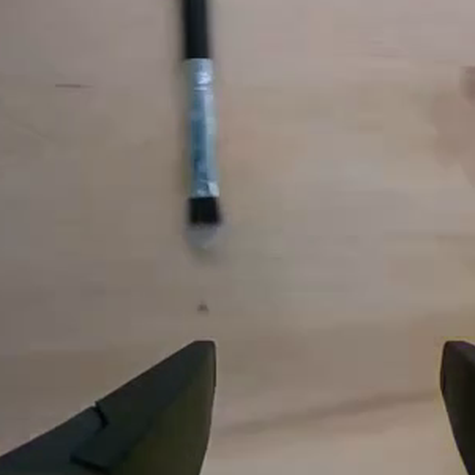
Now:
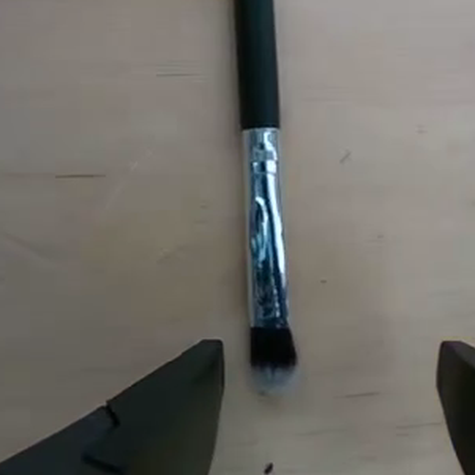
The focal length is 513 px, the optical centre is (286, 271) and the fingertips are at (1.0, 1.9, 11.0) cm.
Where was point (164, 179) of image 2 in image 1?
[131, 92]
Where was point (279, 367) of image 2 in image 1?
[209, 223]
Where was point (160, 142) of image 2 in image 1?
[129, 66]
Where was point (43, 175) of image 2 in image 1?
[49, 84]
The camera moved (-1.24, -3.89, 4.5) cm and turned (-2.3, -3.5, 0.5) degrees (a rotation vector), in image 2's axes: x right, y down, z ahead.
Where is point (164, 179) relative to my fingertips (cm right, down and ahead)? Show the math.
In image 1: (131, 92)
Lens distortion: small
Corrected for the turn = (131, 92) rotated by (2.3, 3.5, -0.5) degrees = (161, 73)
Disparity in y = 73 − 179 = -106 px
Pixels from centre = 73 − 271 = -198 px
Depth = (focal length × move down − pixels from centre × move ahead) / disparity = (513 × (-3.89) − (-198) × 4.5) / (-106) = (-1995.57 − (-891)) / (-106) = -1104.57 / (-106) = 10.4 cm
Right of the camera = (x − centre x) × depth / focal length = (164 − 286) × 10.4 / 513 = -2.5 cm
Down from the camera = (y − centre y) × depth / focal length = (179 − 271) × 10.4 / 513 = -1.9 cm
Offset = (right, down, depth) − fingertips = (-2.5, -1.9, 10.4) − (1.0, 1.9, 11.0) = (-3.5, -3.8, -0.6) cm
Would closing now pinch that exact spot? no
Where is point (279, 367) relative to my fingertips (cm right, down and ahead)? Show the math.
In image 1: (209, 223)
Lens distortion: small
Corrected for the turn = (209, 223) rotated by (2.3, 3.5, -0.5) degrees = (240, 203)
Disparity in y = 203 − 367 = -164 px
Pixels from centre = 203 − 271 = -68 px
Depth = (focal length × move down − pixels from centre × move ahead) / disparity = (513 × (-3.89) − (-68) × 4.5) / (-164) = (-1995.57 − (-306)) / (-164) = -1689.57 / (-164) = 10.3 cm
Right of the camera = (x − centre x) × depth / focal length = (279 − 286) × 10.3 / 513 = -0.1 cm
Down from the camera = (y − centre y) × depth / focal length = (367 − 271) × 10.3 / 513 = 1.9 cm
Offset = (right, down, depth) − fingertips = (-0.1, 1.9, 10.3) − (1.0, 1.9, 11.0) = (-1.1, 0.0, -0.7) cm
Would closing now pinch that exact spot? yes
